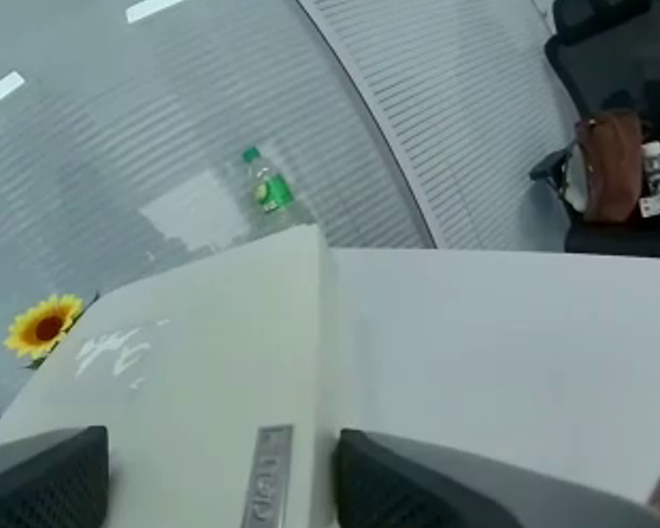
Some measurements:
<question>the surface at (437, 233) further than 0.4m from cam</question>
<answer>yes</answer>
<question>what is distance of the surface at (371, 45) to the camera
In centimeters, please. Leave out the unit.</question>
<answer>74</answer>
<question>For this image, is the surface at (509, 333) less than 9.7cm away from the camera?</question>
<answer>no</answer>
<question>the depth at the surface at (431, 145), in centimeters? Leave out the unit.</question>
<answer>82</answer>
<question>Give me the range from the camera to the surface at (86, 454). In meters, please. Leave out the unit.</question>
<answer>0.06</answer>
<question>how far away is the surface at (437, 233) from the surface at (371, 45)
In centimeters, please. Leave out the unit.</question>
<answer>48</answer>
